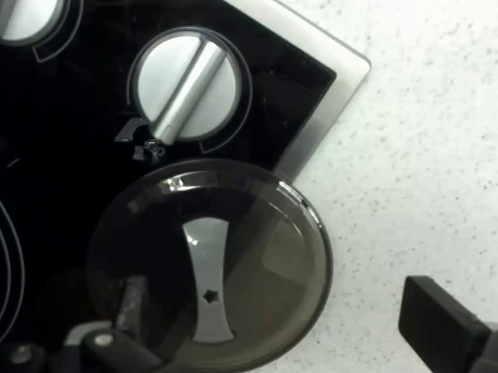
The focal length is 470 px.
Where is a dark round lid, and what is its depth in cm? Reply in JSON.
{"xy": [209, 228], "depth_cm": 20.6}
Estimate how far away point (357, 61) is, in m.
0.185
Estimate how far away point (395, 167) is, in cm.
20.5
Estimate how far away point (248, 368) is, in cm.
23.6
